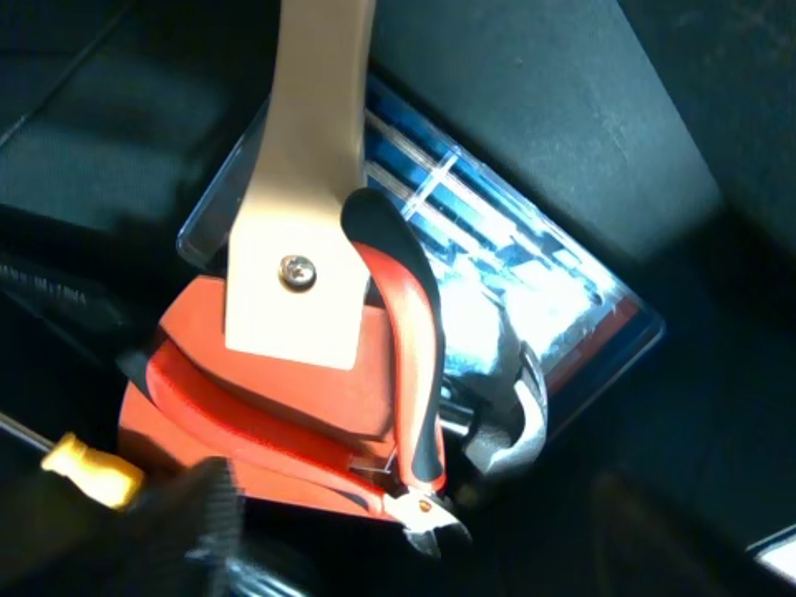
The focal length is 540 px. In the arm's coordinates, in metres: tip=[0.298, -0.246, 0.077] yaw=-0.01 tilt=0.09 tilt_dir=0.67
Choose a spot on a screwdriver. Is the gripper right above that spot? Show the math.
Screwdriver: at (106, 478)
Spot straight below the gripper: (405, 383)
Error right in the picture ≈ -0.081 m
Error up in the picture ≈ -0.035 m
Picture right, in the arm's axes = (cos(yaw), sin(yaw)) = (cos(-0.01), sin(-0.01)) = (1.000, -0.010)
Picture up, in the arm's axes = (-sin(yaw), cos(yaw)) = (0.010, 1.000)
Move = error right × picture right + error up × picture up = -0.081 × (1.000, -0.010) + (-0.035) × (0.010, 1.000) = (-0.081, -0.034) m
Target = tip + move = (0.298, -0.246) + (-0.081, -0.034) = (0.217, -0.280) m
Distance to move = √((-0.081)² + (-0.034)²) = 0.088 m
Lined up (within 0.02 m)? 0.088 ≥ 0.02, so no
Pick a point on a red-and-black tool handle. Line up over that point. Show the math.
Red-and-black tool handle: at (378, 232)
Spot straight below the gripper: (405, 383)
Error right in the picture ≈ -0.005 m
Error up in the picture ≈ 0.037 m
Picture right, in the arm's axes = (cos(yaw), sin(yaw)) = (cos(-0.01), sin(-0.01)) = (1.000, -0.010)
Picture up, in the arm's axes = (-sin(yaw), cos(yaw)) = (0.010, 1.000)
Move = error right × picture right + error up × picture up = -0.005 × (1.000, -0.010) + 0.037 × (0.010, 1.000) = (-0.005, 0.037) m
Target = tip + move = (0.298, -0.246) + (-0.005, 0.037) = (0.293, -0.209) m
Distance to move = √((-0.005)² + 0.037²) = 0.037 m
Lined up already (within 0.02 m)? 0.037 ≥ 0.02, so no
